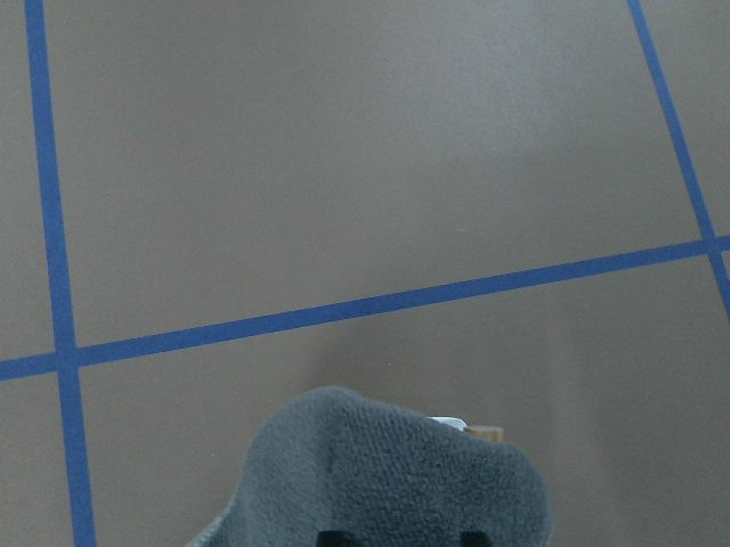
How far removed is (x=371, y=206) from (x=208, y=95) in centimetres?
11.9

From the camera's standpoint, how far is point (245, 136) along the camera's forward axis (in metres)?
0.32

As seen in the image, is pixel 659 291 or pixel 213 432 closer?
pixel 213 432

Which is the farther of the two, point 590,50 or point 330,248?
point 590,50

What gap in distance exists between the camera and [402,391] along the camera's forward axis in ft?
0.99

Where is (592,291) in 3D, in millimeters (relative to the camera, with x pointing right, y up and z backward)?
(143, -9, -334)

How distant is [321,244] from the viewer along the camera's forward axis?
312 millimetres

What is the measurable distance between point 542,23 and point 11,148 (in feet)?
1.13

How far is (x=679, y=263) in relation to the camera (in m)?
0.35

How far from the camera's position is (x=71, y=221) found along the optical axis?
29.1 centimetres

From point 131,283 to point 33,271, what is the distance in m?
0.05

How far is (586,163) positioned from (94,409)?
33.1 centimetres

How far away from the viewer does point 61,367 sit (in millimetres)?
276

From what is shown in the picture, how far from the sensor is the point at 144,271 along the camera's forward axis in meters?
0.29

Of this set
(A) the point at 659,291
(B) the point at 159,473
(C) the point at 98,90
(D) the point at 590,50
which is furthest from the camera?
(D) the point at 590,50

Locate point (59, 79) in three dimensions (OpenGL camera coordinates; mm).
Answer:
(-177, 114, -306)

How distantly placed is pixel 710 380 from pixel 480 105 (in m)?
0.23

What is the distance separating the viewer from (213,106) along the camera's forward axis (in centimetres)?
31.8

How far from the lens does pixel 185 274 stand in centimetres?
29.6

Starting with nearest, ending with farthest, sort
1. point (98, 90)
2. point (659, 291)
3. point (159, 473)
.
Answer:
point (159, 473)
point (98, 90)
point (659, 291)

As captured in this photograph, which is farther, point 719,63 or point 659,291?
point 719,63

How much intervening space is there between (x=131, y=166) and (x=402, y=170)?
15.8cm

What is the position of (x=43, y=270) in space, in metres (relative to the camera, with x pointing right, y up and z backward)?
(-0.172, 0.003, -0.284)
